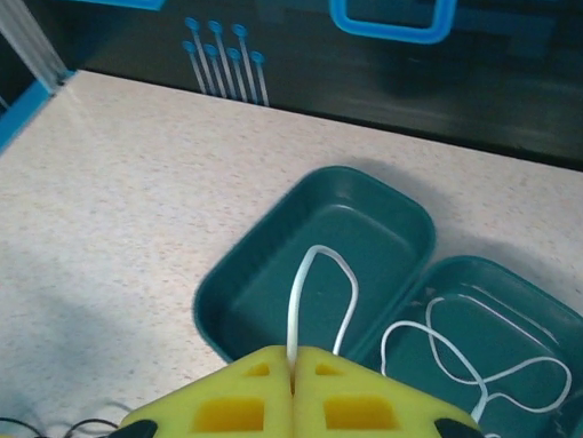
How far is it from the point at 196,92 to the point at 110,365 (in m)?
0.426

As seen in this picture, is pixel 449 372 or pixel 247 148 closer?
pixel 449 372

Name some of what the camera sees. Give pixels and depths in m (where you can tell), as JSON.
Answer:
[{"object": "thin white cable", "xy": [319, 248]}, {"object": "dark teal oblong plastic tray", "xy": [560, 326], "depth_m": 0.407}]

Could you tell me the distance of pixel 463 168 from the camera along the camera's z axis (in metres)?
0.564

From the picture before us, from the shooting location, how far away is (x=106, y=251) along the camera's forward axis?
0.566m

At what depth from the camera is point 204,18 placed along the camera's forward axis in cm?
58.1

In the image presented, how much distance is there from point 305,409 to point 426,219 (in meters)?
0.415

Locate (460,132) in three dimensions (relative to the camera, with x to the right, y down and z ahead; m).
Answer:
(0.217, -0.112, 0.572)

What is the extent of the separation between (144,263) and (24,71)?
47.8 centimetres

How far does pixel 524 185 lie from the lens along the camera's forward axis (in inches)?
21.27

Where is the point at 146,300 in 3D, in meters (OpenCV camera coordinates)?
(-0.169, 0.094, 0.523)

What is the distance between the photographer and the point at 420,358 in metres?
0.446

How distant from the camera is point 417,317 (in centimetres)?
46.1

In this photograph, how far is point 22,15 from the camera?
70.4 cm

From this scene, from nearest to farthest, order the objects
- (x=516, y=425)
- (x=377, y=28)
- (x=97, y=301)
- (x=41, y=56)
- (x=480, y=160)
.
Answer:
(x=516, y=425)
(x=377, y=28)
(x=97, y=301)
(x=480, y=160)
(x=41, y=56)

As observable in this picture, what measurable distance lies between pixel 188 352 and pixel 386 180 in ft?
1.032

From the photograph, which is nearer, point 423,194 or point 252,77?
point 423,194

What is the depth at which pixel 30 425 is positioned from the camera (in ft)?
1.521
